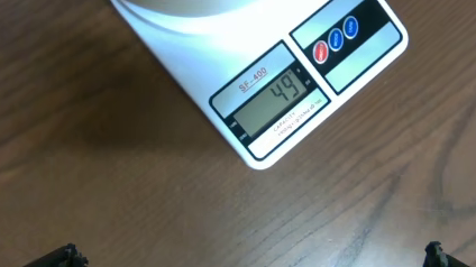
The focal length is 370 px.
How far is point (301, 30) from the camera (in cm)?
25.5
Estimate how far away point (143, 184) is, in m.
0.257
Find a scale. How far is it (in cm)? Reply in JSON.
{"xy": [271, 61], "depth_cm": 25.1}
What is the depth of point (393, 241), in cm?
26.6
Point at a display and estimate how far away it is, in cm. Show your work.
Location: (281, 93)
Edges: (242, 126), (299, 79)
Apparent size = sqrt((299 - 242)^2 + (126 - 79)^2) = 74 px
Physical size: about 5.2 cm
Depth = focal length * physical size / apparent size = 370 * 5.2 / 74 = 26.0 cm
